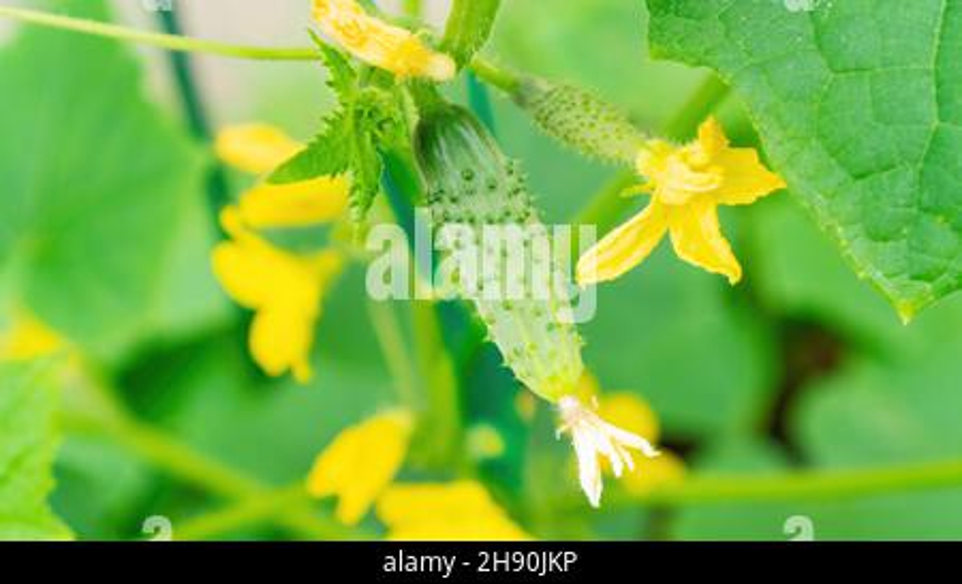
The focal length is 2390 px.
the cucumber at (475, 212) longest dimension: 7cm.
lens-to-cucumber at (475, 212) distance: 54cm.
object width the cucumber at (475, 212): 2cm.
